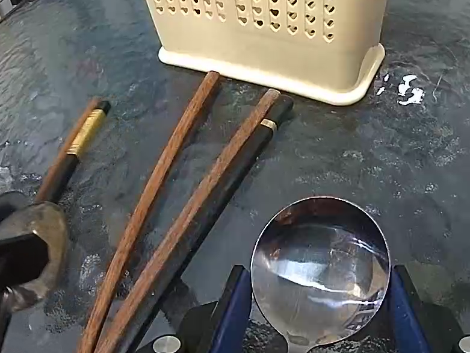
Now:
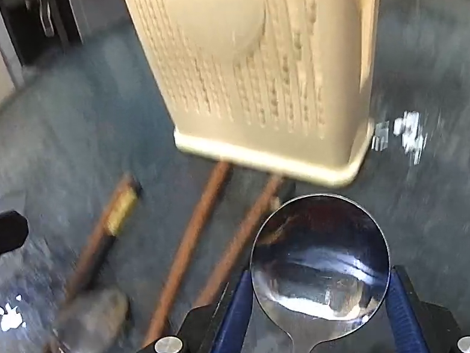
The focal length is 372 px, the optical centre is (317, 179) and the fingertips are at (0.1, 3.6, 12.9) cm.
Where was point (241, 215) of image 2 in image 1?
[228, 133]
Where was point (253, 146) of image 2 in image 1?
[247, 61]
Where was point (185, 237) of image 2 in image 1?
[162, 158]
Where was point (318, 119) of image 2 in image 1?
[326, 31]
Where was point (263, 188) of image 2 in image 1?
[255, 104]
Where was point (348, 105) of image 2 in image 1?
[362, 15]
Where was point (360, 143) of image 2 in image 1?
[369, 66]
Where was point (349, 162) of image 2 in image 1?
[356, 85]
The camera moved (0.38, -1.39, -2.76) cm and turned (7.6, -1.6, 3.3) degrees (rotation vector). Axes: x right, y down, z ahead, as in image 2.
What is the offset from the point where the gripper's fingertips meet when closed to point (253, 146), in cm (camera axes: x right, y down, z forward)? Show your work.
In image 1: (247, 61)
Lens distortion: too large to triangulate
Estimated depth ≈ 22.5 cm
Right of the camera = (x - centre x) · depth / focal length = (253 - 317) · 22.5 / 372 = -3.9 cm
Down from the camera = (y - centre y) · depth / focal length = (146 - 179) · 22.5 / 372 = -2.0 cm
From the fingertips = (right, down, depth) - fingertips = (-3.9, -2.0, 22.5) - (0.1, 3.6, 12.9) = (-4.0, -5.6, 9.6) cm
Between the fingers? no
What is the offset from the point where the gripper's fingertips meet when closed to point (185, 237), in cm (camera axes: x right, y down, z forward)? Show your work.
In image 1: (162, 158)
Lens distortion: too large to triangulate
Estimated depth ≈ 18.9 cm
Right of the camera ≈ -7.1 cm
Down from the camera ≈ 3.1 cm
From the fingertips = (right, down, depth) - fingertips = (-7.1, 3.1, 18.9) - (0.1, 3.6, 12.9) = (-7.2, -0.5, 6.0) cm
Between the fingers? no
